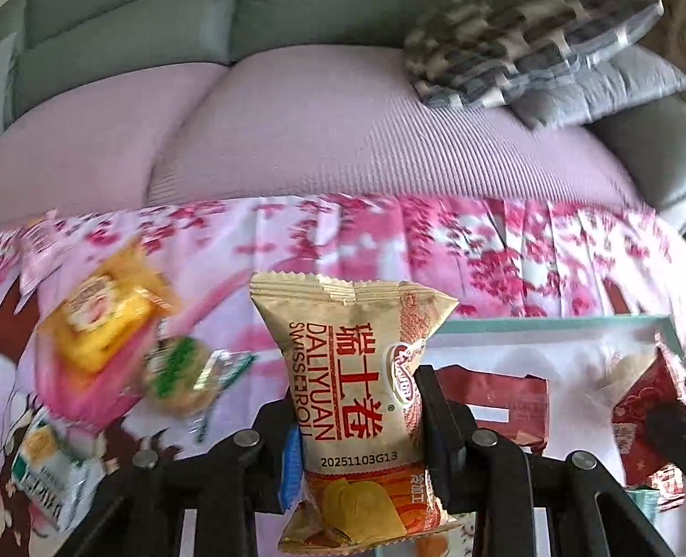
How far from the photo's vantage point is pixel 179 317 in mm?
227

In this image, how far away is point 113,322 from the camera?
7.28 inches

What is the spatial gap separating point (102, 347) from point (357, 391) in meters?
0.192

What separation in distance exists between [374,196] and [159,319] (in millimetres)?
222

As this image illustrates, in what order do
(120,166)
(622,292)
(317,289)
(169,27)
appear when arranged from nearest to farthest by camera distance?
(317,289) < (622,292) < (120,166) < (169,27)

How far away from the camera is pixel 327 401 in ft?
0.285

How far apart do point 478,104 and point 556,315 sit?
32.4 centimetres

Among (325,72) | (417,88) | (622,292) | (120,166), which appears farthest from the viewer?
(325,72)

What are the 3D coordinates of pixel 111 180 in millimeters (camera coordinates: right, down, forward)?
(-311, -132, 364)

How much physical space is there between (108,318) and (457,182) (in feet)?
1.133

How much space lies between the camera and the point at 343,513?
0.078 m

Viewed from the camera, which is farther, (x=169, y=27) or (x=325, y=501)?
(x=169, y=27)

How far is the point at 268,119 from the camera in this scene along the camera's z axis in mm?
395

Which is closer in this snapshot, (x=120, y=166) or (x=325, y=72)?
(x=120, y=166)

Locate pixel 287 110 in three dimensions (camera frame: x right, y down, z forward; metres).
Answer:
(-0.076, -0.223, 0.408)

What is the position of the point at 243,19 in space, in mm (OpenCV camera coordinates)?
(-251, -632, 624)

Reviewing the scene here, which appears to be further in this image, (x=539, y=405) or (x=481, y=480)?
(x=539, y=405)

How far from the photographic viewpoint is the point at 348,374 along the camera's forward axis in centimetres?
8.9

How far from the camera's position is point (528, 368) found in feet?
0.686

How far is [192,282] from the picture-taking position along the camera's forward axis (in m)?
0.245

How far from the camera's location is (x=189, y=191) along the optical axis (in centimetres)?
34.5

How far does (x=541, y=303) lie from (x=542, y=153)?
0.261 m

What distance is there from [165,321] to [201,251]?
0.222 ft
